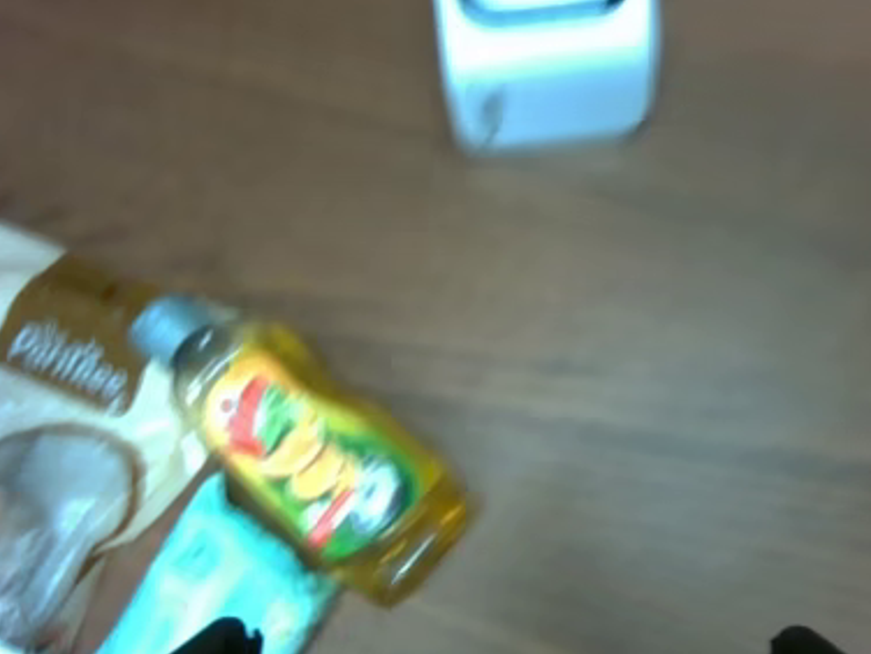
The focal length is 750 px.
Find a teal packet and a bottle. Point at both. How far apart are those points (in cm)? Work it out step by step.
Teal packet: at (223, 573), depth: about 30.0 cm
Bottle: at (346, 483), depth: about 28.4 cm
Gap across the image: about 6.6 cm
Depth gap = 30.0 - 28.4 = 1.6 cm
Total distance = sqrt(gap across the image^2 + depth gap^2) = sqrt(6.6^2 + 1.6^2) = 6.8 cm
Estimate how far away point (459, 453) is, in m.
0.338
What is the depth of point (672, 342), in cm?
34.2
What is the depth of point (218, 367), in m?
0.302
